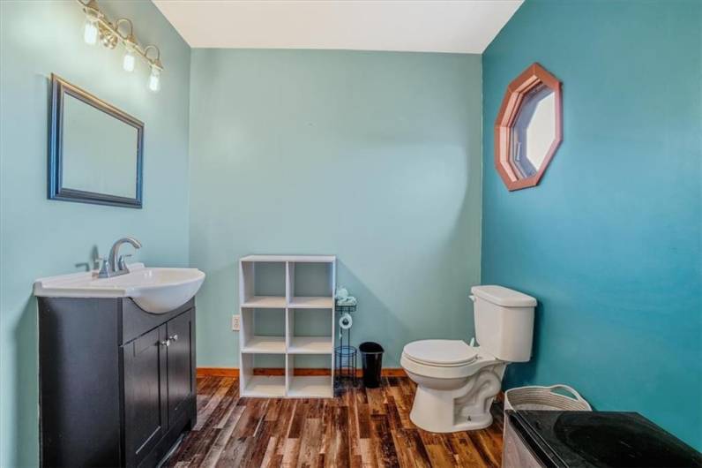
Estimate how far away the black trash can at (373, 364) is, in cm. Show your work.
Endpoints: (370, 341), (375, 388)
Actual size ≈ 34.3 cm
Apparent size = √((375 − 370)² + (388 − 341)²) = 47 px
Focal length ≈ 300 px
Depth = focal length × actual size ÷ apparent size = 300 × 34.3 ÷ 47 = 218.9 cm
